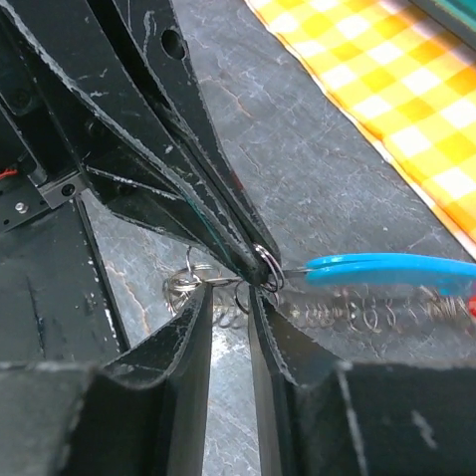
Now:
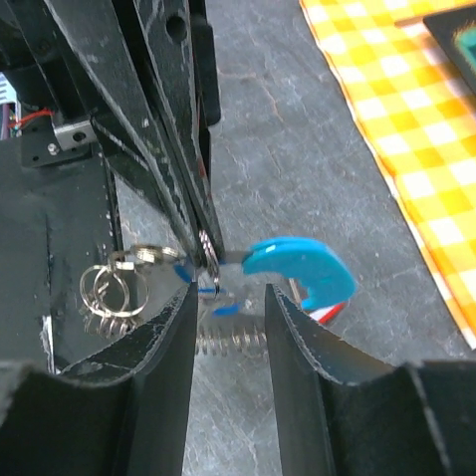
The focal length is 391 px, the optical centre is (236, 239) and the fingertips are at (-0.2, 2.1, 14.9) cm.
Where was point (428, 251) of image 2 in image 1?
[442, 210]
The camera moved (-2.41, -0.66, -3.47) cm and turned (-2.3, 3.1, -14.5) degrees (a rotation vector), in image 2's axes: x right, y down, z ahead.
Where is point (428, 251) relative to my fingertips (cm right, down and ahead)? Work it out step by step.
Same point in image 1: (442, 210)
Lens distortion: small
Without the rotation = (442, 210) rotated by (2.3, -3.1, 14.5) degrees = (419, 244)
Shift in x = 419 - 428 = -9 px, too small to triangulate
Depth by eye: about 33.1 cm
Right of the camera = (x - centre x) * depth / focal length = (428 - 236) * 33.1 / 391 = 16.3 cm
Down from the camera = (y - centre y) * depth / focal length = (251 - 239) * 33.1 / 391 = 1.0 cm
Offset = (right, down, depth) - fingertips = (16.3, 1.0, 33.1) - (-0.2, 2.1, 14.9) = (16.5, -1.1, 18.2) cm
Between the fingers? no
